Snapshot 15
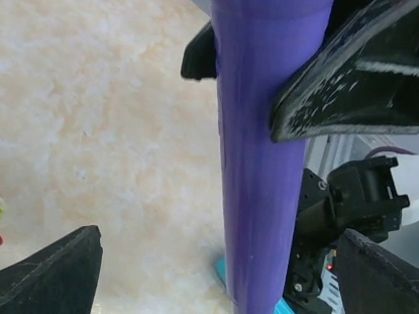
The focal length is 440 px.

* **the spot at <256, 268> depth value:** 7.9 inches
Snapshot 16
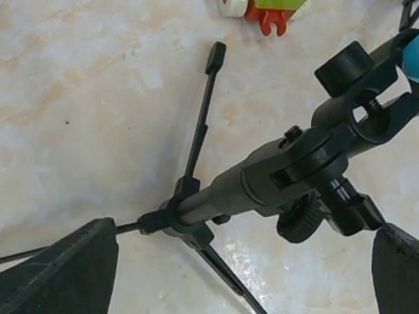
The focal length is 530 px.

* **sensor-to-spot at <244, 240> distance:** 13.4 inches
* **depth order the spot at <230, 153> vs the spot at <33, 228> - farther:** The spot at <230, 153>
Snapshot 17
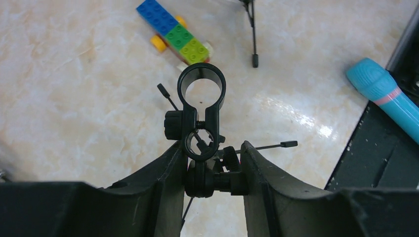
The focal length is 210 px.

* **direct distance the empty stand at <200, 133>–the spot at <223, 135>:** 8.6 inches
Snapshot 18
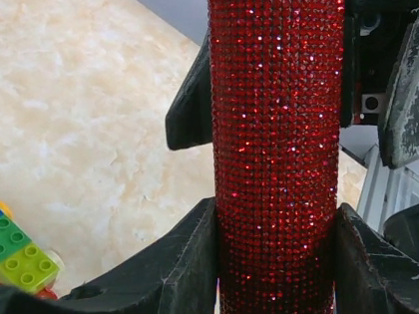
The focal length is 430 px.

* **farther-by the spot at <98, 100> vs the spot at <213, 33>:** 17.4 inches
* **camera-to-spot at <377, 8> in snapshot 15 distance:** 5.2 inches
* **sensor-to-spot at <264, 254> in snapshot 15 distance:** 7.7 inches
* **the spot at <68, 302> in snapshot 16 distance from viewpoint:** 4.4 inches
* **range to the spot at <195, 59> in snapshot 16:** 14.1 inches
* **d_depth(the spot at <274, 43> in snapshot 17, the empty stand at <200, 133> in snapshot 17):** 9.2 inches
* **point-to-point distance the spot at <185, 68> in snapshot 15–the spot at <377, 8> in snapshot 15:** 2.5 inches
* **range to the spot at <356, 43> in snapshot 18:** 7.3 inches
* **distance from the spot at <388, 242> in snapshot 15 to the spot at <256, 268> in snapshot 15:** 21.2 inches
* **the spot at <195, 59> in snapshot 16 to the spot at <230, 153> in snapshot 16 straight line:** 2.7 inches
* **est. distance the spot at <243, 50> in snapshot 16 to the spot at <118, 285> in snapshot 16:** 7.1 inches
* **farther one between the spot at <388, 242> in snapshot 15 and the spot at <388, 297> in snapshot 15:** The spot at <388, 242> in snapshot 15
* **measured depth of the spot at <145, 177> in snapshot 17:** 3.3 inches
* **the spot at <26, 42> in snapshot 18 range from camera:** 22.6 inches
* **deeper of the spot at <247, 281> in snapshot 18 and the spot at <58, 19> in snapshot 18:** The spot at <58, 19> in snapshot 18
